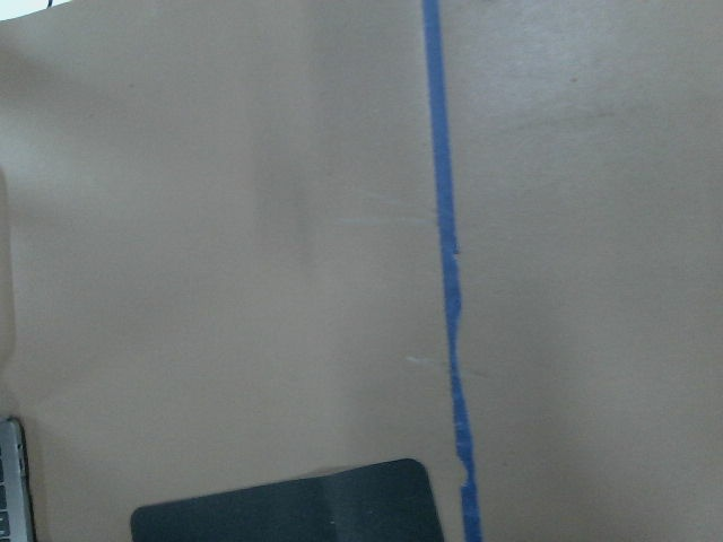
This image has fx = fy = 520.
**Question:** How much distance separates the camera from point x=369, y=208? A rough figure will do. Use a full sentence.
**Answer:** From where the picture was taken, point x=369, y=208 is about 321mm away.

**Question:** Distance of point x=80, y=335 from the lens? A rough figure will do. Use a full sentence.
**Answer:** Point x=80, y=335 is at a depth of 376mm.

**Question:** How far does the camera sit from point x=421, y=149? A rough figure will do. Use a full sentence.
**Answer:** The camera's distance to point x=421, y=149 comes out to 314mm.

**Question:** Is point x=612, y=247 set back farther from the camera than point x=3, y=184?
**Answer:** no

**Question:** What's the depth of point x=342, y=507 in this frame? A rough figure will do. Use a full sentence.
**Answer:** Point x=342, y=507 is at a depth of 314mm.

